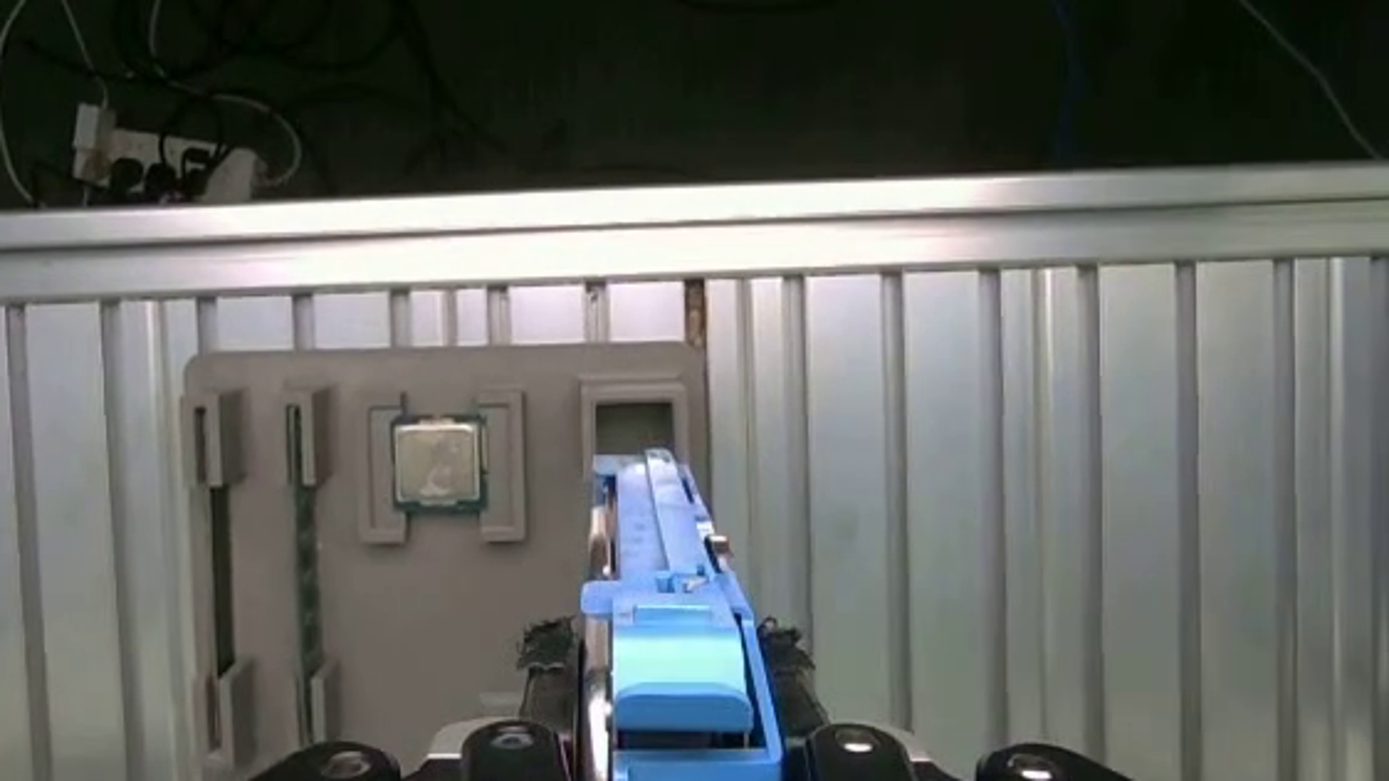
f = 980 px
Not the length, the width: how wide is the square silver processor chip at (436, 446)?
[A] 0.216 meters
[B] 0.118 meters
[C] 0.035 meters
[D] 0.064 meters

C

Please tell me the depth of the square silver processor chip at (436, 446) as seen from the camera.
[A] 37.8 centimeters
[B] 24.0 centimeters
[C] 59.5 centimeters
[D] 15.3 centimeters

A

